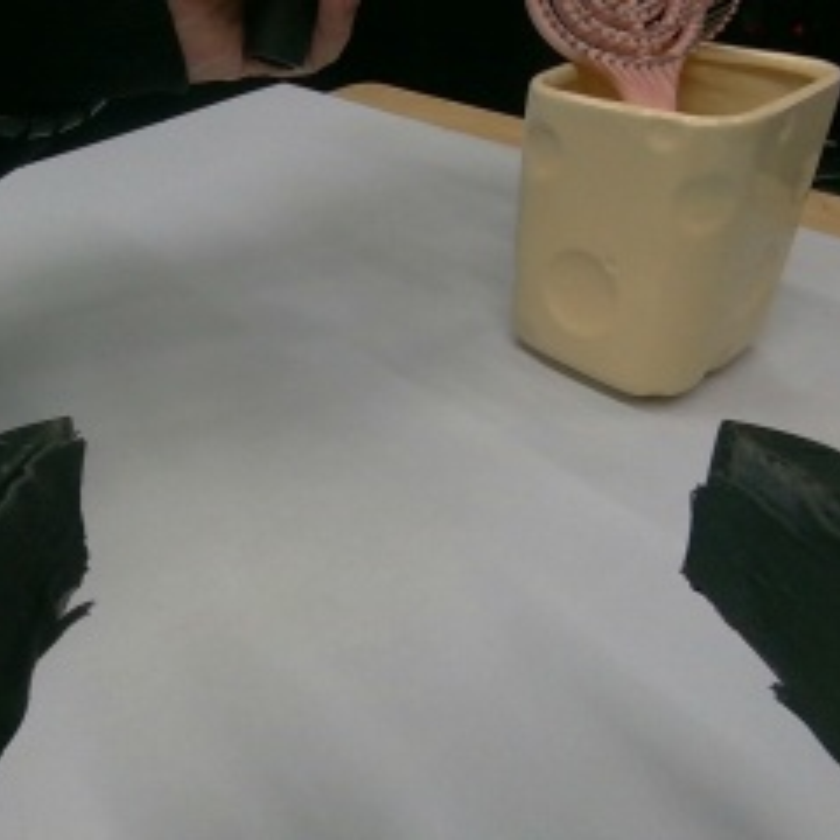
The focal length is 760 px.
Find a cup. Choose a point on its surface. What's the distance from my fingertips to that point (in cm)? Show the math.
Where the fingertips would meet: pixel (370, 463), depth ~ 11.2 cm
Cup: pixel (666, 225), depth ~ 24.2 cm
Ahead = object depth - fingertip depth = 24.2 - 11.2 = 13.0 cm
Right of the fingertips ~ 10.5 cm
Down from the fingertips ~ -6.8 cm
Total distance = sqrt(ahead**2 + right**2 + down**2) = sqrt(13.0**2 + 10.5**2 + (-6.8)**2) = 18.0 cm
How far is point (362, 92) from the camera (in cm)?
66.8
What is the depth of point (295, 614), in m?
0.231
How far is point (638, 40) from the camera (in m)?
0.261
